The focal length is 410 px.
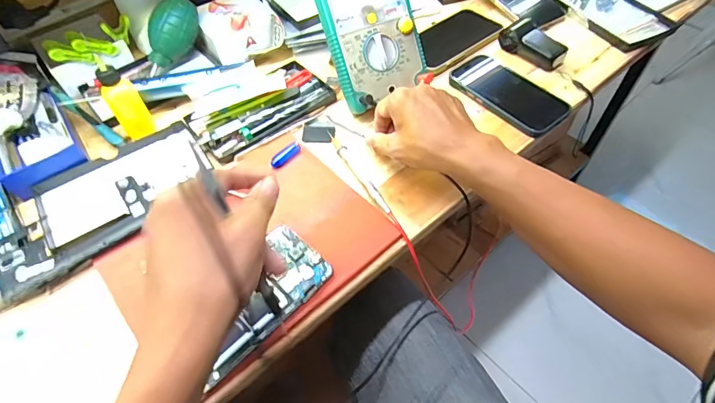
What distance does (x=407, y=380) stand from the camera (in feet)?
1.556

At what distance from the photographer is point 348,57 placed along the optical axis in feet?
1.592

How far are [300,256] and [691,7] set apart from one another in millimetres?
742

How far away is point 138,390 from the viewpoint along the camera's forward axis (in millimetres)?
196

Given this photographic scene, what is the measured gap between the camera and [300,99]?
0.531m

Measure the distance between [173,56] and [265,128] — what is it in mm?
207

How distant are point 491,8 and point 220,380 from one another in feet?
2.093

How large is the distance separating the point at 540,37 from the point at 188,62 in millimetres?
506

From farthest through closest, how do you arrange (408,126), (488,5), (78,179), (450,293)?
(450,293), (488,5), (78,179), (408,126)

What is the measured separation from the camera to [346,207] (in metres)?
0.433

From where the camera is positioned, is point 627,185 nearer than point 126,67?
No

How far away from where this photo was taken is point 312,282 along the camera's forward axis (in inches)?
14.92

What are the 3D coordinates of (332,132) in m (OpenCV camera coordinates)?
(-0.030, -0.084, 0.508)

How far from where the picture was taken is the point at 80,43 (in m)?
0.540

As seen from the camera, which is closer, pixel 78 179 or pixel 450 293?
pixel 78 179

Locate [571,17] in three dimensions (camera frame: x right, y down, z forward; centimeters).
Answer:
(33.0, -28.3, 63.8)

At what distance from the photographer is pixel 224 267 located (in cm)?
22.0

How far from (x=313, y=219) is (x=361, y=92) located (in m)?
0.168

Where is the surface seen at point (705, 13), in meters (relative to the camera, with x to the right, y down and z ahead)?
(1.494, -0.805, 1.779)

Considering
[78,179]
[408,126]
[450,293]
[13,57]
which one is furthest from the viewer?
[450,293]

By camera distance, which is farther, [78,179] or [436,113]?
[78,179]

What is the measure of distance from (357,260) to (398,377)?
172mm

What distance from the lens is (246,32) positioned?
0.603 metres
